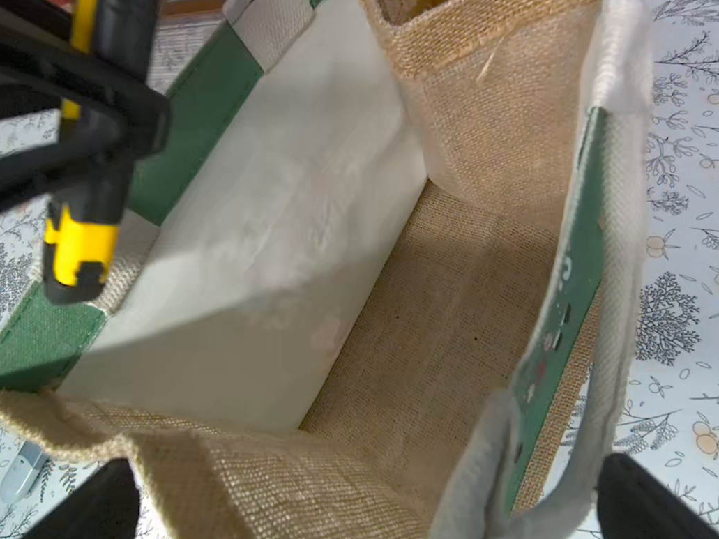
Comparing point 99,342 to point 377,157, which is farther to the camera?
point 377,157

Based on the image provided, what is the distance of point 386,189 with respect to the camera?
0.35m

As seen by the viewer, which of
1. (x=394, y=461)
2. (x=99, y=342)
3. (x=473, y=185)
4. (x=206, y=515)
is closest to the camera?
(x=206, y=515)

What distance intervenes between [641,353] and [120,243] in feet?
1.04

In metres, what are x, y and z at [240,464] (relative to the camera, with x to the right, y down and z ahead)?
(-0.040, 0.060, 0.165)

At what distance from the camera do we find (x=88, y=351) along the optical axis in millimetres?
201

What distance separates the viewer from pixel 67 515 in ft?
0.27

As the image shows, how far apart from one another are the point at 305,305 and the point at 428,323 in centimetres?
10.4

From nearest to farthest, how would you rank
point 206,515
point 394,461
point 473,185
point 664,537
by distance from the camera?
point 664,537 < point 206,515 < point 473,185 < point 394,461

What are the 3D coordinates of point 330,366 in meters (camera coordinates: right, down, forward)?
(-0.022, 0.068, 0.373)

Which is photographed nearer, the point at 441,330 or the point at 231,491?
the point at 231,491

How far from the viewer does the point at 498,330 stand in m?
0.35

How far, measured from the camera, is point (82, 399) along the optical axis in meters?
0.21

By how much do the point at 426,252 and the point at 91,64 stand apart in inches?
11.99

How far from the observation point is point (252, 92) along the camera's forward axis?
22.6 centimetres

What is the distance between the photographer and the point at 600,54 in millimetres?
133

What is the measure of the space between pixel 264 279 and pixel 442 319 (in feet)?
0.49

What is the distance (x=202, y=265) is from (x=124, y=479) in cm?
14.8

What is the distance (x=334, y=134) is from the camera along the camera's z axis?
0.923 ft

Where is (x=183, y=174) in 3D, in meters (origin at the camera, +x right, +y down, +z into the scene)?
(-0.081, -0.041, 0.212)

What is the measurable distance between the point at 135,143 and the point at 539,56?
0.536ft

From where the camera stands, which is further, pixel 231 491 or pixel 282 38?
pixel 282 38

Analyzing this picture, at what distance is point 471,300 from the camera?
14.22 inches
